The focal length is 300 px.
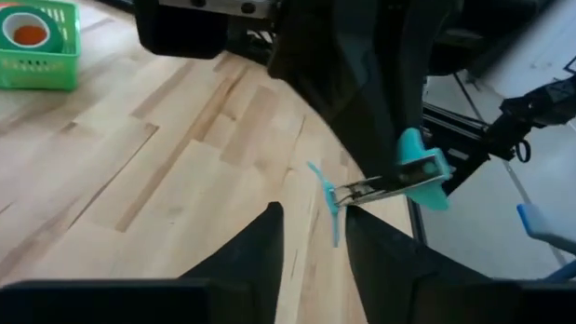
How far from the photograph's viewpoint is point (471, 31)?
0.507ft

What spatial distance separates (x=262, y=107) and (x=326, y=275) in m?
0.325

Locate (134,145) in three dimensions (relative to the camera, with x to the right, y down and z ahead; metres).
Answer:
(-0.199, -0.021, 0.389)

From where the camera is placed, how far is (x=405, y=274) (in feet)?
0.207

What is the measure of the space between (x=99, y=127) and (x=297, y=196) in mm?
279

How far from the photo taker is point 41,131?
0.350 metres

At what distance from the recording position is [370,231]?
0.083 m

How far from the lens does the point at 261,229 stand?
8.4 cm

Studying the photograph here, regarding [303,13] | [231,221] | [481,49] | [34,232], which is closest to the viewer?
[303,13]

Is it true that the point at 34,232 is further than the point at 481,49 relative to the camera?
Yes

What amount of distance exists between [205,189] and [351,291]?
0.219 m

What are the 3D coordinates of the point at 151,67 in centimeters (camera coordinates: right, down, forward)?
(-23.7, -16.3, 52.0)

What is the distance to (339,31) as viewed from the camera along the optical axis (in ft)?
0.361

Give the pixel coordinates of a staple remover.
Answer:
(383, 184)

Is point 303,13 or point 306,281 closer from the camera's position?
point 303,13

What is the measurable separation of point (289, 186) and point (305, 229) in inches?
2.87

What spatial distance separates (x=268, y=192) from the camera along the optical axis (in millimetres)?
421

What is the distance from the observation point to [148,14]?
120mm
